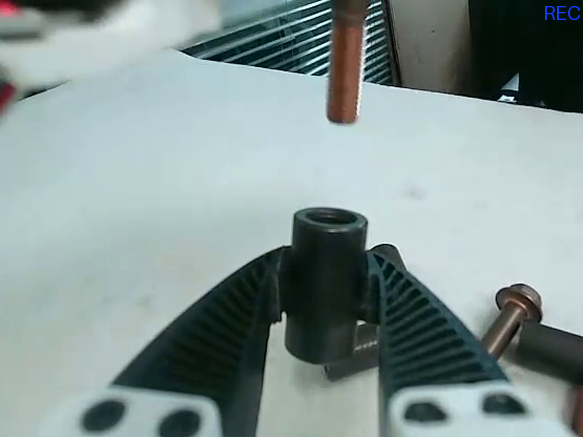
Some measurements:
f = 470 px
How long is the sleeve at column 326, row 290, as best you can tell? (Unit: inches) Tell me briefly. I'd say 1.6 in.
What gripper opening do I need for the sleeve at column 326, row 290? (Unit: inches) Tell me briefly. Around 0.9 in across.
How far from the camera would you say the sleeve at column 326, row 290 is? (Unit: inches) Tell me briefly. I'd say 4.6 in.
